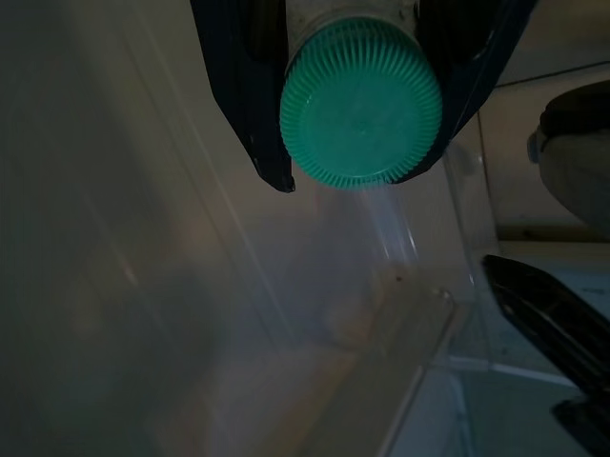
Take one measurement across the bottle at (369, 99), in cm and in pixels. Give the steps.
True span: about 2.9 cm
Edge pixels: (281, 108), (439, 93)
Apparent span = sqrt((439 - 281)^2 + (108 - 93)^2) = 159 px
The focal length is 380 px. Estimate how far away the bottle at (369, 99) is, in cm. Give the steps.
Depth = focal length * true span / apparent span = 380 * 2.9 / 159 = 6.9 cm
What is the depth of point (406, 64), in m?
0.06
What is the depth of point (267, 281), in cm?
25.5
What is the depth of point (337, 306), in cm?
30.8
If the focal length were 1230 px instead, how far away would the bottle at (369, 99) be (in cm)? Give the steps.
Depth = focal length * true span / apparent span = 1230 * 2.9 / 159 = 22.4 cm
